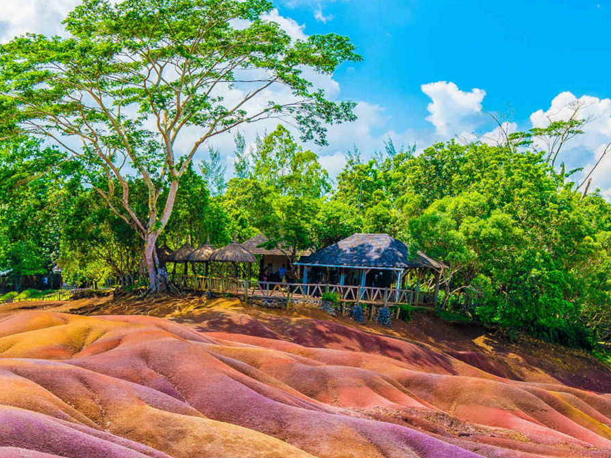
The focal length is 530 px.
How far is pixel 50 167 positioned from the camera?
3506 centimetres

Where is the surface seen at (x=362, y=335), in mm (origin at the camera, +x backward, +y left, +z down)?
(-29244, -3143, 5939)

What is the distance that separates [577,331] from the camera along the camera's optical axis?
125ft

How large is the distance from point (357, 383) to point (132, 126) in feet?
83.0

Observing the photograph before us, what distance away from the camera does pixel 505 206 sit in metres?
37.3

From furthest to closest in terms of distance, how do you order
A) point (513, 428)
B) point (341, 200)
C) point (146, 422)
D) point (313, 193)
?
1. point (313, 193)
2. point (341, 200)
3. point (513, 428)
4. point (146, 422)

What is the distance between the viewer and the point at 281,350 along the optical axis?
2349 centimetres

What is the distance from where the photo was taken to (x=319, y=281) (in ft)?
133

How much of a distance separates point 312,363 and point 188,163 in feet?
67.2

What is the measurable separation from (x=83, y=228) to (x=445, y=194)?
2936 centimetres

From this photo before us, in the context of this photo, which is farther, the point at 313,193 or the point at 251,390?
the point at 313,193

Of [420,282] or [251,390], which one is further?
[420,282]

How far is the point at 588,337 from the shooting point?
37.6m

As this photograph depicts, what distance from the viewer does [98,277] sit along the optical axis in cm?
4794

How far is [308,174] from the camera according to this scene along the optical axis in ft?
205

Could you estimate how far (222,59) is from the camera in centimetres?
3256

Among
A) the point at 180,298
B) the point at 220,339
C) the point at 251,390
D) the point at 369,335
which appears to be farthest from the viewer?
the point at 180,298

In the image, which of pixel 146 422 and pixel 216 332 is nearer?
pixel 146 422

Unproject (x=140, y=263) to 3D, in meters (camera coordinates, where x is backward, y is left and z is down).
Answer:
(-41.66, 13.07, 2.75)

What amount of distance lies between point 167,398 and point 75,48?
21.2m

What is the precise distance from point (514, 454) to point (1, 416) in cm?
1334

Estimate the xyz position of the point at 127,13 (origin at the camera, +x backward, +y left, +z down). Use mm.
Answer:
(-28946, 9482, -11433)

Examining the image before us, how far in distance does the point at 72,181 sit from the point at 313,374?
26.1 metres
